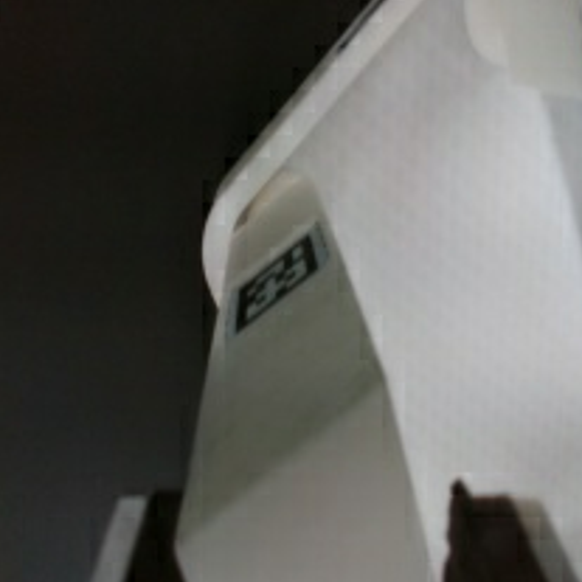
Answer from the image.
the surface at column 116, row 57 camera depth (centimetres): 17.3
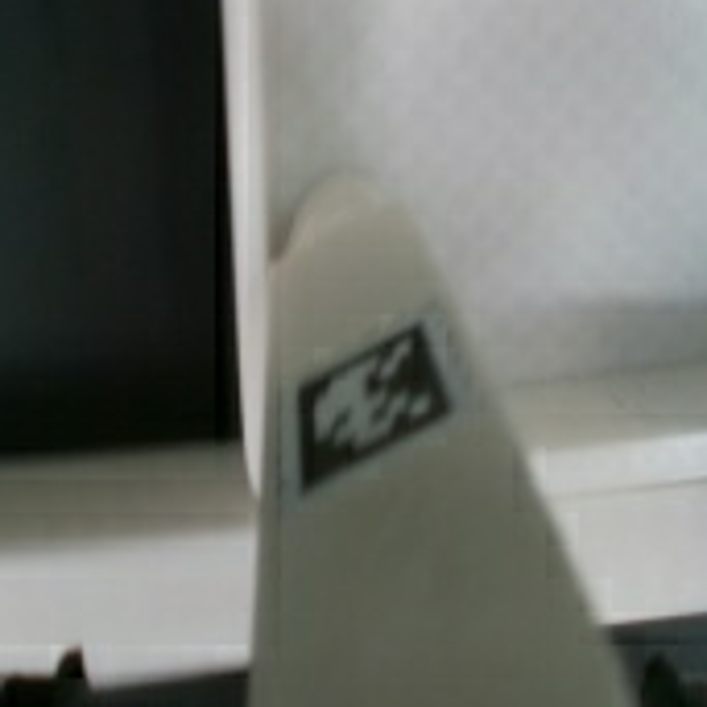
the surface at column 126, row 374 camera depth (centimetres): 17.3
